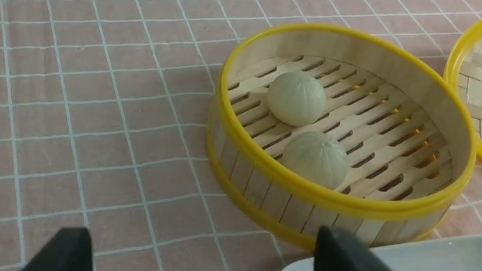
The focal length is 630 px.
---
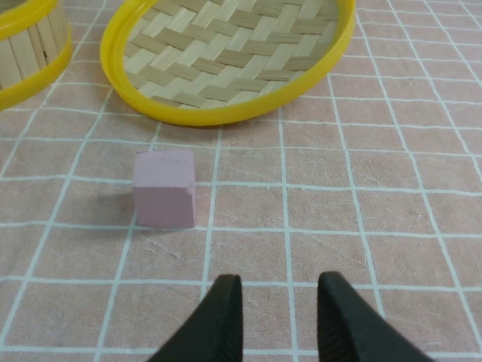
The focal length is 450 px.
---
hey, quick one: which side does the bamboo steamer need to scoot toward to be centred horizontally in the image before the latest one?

left

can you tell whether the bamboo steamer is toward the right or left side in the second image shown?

left

